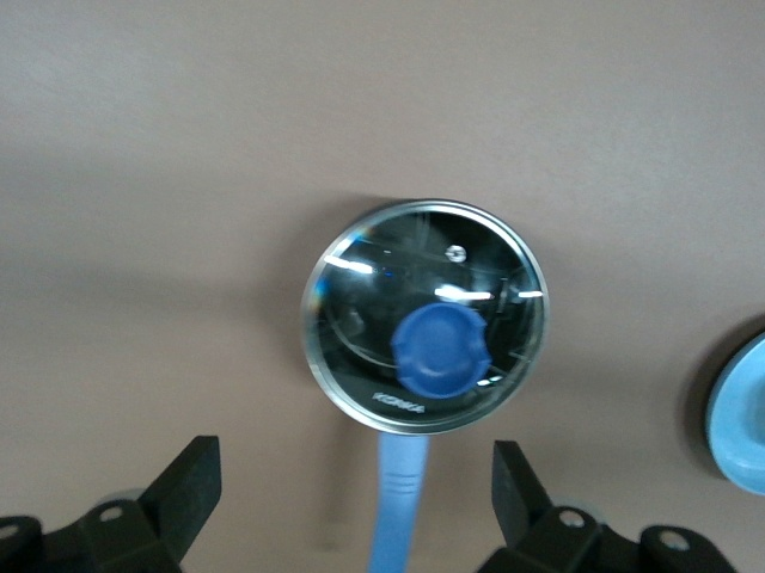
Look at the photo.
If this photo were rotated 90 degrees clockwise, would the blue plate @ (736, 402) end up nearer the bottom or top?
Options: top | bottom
bottom

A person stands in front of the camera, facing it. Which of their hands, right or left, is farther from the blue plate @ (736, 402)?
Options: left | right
right

